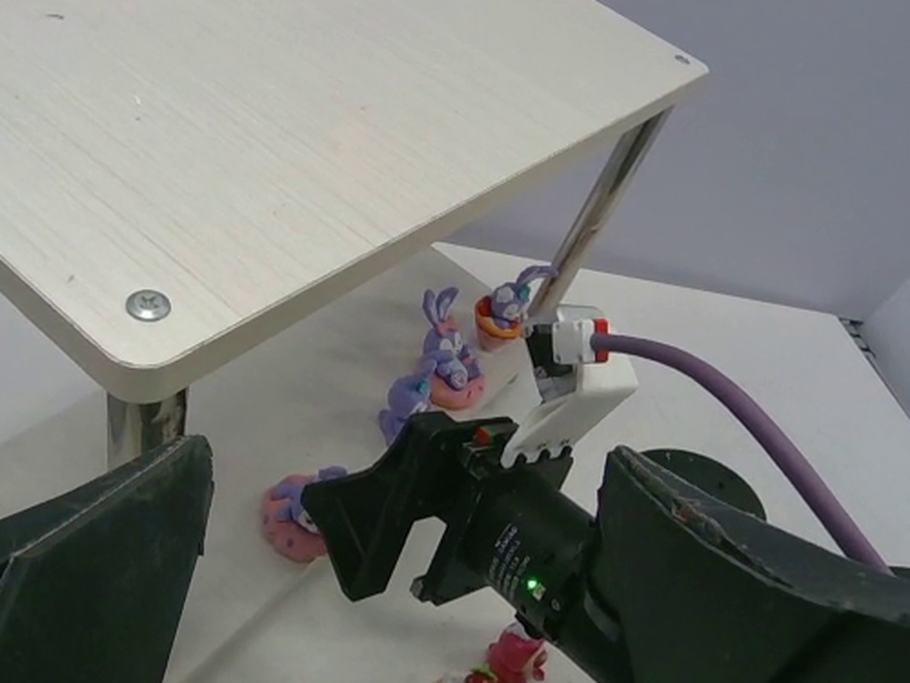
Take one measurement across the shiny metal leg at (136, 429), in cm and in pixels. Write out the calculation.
True span ≈ 2.4 cm
Edge pixels: (108, 431), (184, 427)
Span in pixels = √((184 - 108)² + (431 - 427)²) = 76 px
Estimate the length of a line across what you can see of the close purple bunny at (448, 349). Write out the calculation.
True span ≈ 8.3 cm
Edge pixels: (432, 290), (459, 389)
Span in pixels = √((459 - 432)² + (389 - 290)²) = 103 px
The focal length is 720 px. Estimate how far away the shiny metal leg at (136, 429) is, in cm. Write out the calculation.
Distance = focal length · true span / span in pixels = 720 · 2.4 / 76 = 22.7 cm
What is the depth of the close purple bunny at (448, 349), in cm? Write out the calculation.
Distance = focal length · true span / span in pixels = 720 · 8.3 / 103 = 58.0 cm
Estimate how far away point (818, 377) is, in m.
0.938
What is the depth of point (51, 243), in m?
0.207
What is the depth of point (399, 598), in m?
0.547
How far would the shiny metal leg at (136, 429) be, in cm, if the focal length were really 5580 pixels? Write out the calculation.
Distance = focal length · true span / span in pixels = 5580 · 2.4 / 76 = 176.2 cm
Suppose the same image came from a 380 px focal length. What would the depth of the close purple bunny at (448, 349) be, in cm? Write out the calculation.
Distance = focal length · true span / span in pixels = 380 · 8.3 / 103 = 30.6 cm
